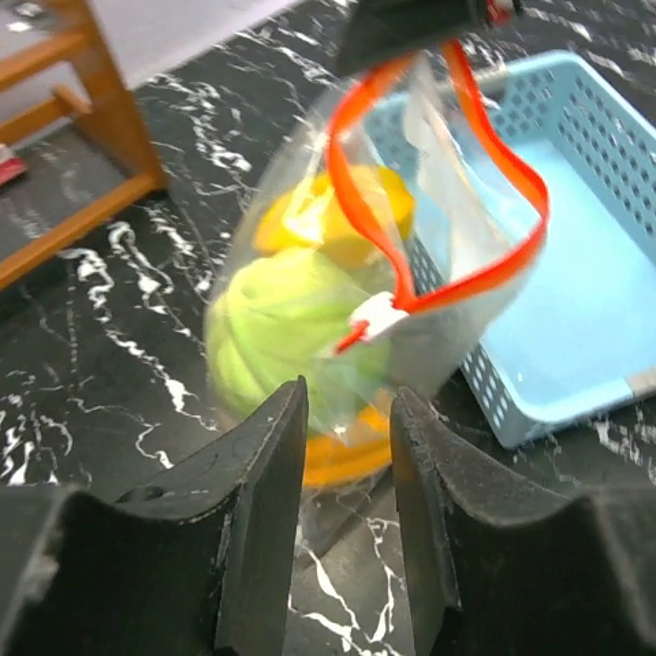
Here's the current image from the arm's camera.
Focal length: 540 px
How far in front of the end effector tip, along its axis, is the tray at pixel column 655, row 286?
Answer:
Estimated 225 mm.
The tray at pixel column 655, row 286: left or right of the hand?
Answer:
Looks like right.
